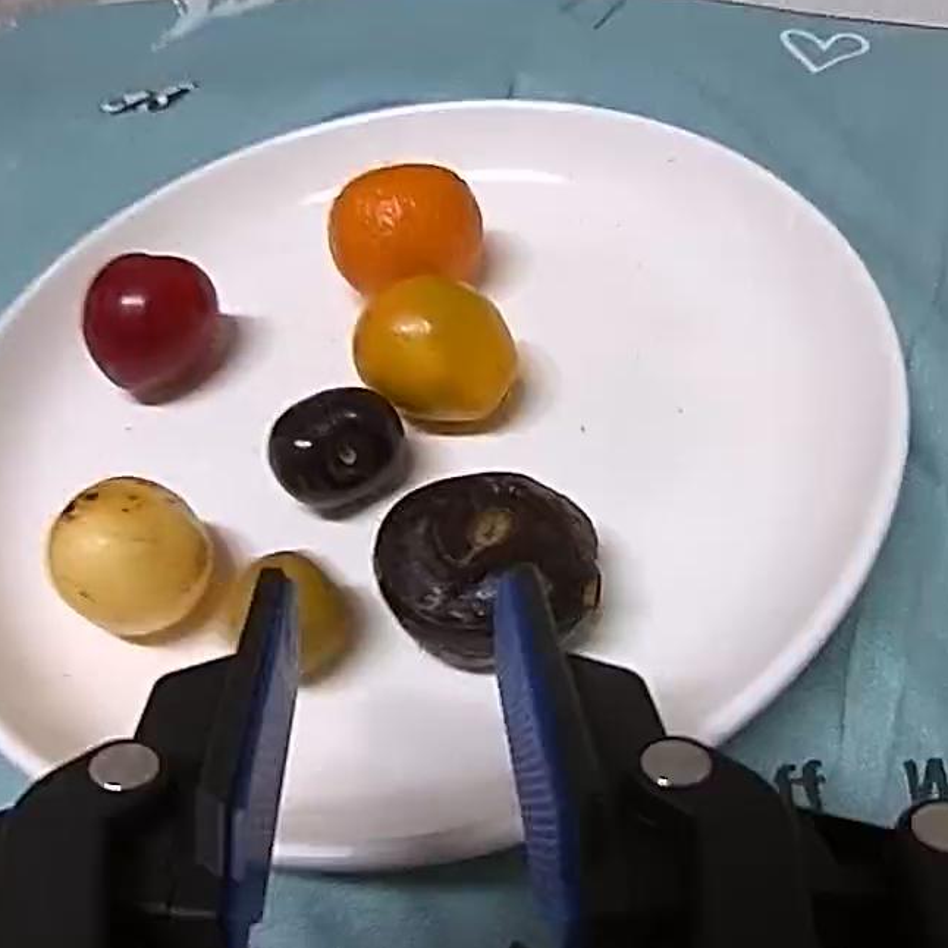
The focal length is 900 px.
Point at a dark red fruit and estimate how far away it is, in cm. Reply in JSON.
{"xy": [150, 313], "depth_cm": 25.3}
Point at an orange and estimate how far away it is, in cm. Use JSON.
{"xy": [402, 219], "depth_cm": 25.5}
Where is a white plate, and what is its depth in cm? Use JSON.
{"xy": [712, 366], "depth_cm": 23.3}
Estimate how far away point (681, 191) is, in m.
0.27
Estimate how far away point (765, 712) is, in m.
0.17
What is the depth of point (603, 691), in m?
0.09
